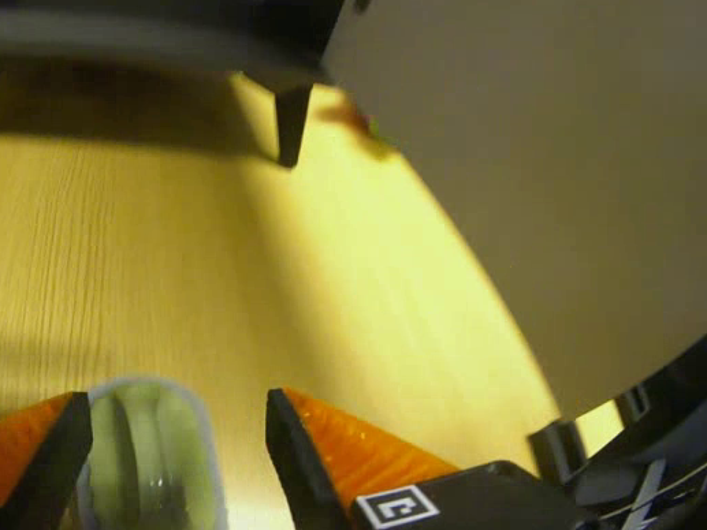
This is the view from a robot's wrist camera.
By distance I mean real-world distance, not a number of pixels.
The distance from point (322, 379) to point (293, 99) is 29.9 cm.
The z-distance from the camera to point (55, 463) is 8.6 cm.
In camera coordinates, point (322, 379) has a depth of 30.3 cm.
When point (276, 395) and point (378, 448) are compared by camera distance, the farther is point (276, 395).
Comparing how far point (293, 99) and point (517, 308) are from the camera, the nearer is point (517, 308).
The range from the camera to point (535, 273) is 21.4 cm.
